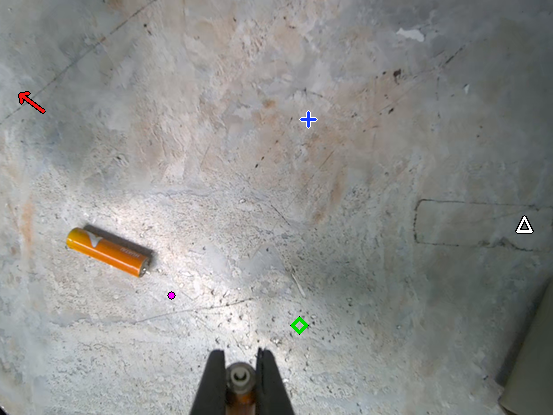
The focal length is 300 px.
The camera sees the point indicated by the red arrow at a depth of 14.4 centimetres.
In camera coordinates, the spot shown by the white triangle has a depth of 14.1 centimetres.
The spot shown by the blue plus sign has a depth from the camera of 14.0 centimetres.
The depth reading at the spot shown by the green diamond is 15.0 centimetres.
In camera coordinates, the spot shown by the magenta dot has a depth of 15.1 centimetres.
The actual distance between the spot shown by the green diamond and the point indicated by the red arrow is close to 18.6 centimetres.
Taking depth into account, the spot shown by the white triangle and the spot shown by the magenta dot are 16.3 centimetres apart.
